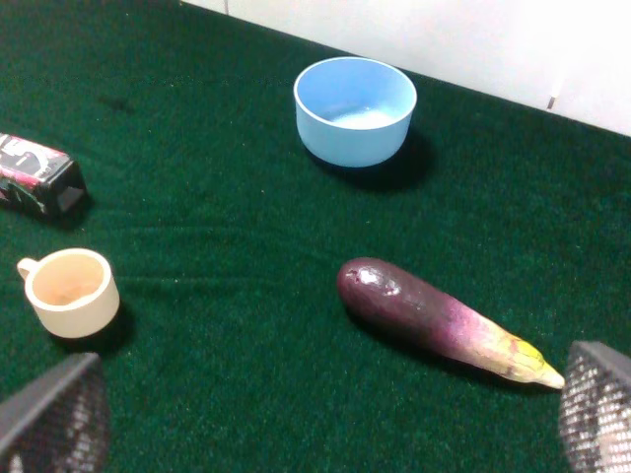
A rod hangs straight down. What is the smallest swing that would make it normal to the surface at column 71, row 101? 0 deg
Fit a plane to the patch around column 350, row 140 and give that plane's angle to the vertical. 8 deg
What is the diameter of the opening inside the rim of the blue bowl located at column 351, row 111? 11.5 centimetres
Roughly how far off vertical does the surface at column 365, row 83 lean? 14 deg
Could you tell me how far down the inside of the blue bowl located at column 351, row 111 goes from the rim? 5.1 centimetres
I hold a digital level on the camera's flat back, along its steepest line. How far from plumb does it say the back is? 47 deg
